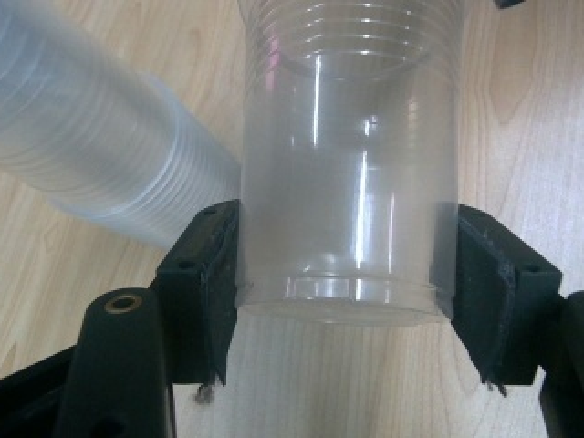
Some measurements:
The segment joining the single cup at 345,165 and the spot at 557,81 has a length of 21.3 cm.
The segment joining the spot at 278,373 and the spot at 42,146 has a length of 15.7 cm.
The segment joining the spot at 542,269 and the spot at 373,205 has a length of 3.3 cm.
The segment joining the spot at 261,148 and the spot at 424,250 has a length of 4.0 cm.
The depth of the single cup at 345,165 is 7.9 cm.
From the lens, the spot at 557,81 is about 22.2 cm away.
